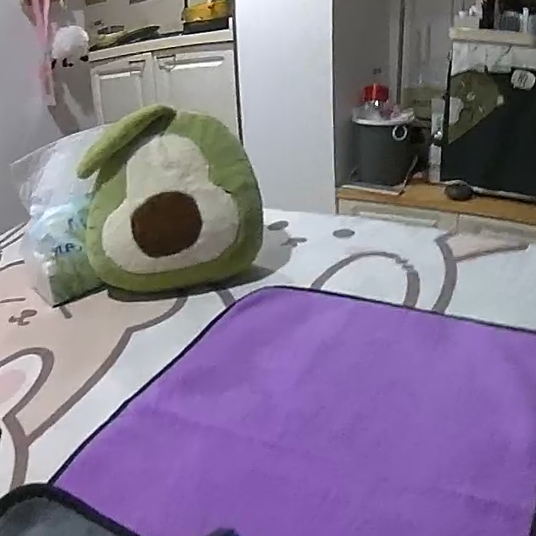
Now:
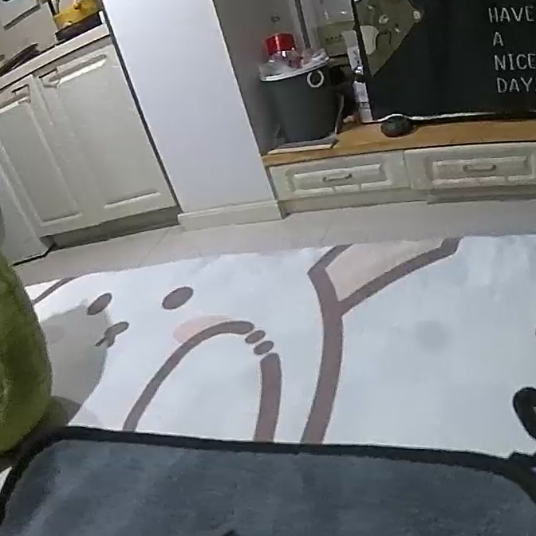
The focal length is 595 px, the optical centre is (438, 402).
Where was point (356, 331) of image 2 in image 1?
[464, 272]
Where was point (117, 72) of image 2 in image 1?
[229, 76]
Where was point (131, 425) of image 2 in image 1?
[316, 287]
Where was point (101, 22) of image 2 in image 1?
[228, 27]
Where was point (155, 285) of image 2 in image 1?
[324, 223]
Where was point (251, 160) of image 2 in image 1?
[326, 190]
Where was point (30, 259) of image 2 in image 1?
hidden
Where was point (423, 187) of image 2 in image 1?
hidden
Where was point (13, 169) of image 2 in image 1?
hidden
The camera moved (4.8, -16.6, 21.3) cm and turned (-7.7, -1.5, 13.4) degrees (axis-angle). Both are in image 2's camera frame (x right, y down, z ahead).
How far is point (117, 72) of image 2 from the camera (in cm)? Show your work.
Match in image 1: (229, 76)
Lens distortion: too large to triangulate
Depth ≈ 167.5 cm
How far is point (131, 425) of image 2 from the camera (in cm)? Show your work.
Match in image 1: (316, 287)
Lens distortion: too large to triangulate
Depth ≈ 30.9 cm
